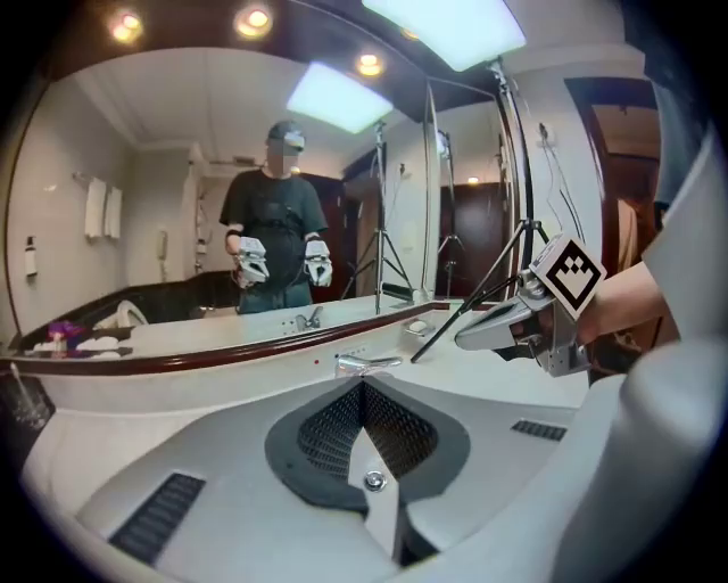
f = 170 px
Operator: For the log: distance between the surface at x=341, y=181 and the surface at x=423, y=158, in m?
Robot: roughly 1.159 meters
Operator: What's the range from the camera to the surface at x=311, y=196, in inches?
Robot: roughly 34.0 inches
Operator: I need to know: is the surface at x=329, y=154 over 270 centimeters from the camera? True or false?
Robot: false
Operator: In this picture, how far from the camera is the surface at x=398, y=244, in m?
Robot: roughly 1.098 meters
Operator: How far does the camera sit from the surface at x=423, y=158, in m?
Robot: roughly 0.902 meters
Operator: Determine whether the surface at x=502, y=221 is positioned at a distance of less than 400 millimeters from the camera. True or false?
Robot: false
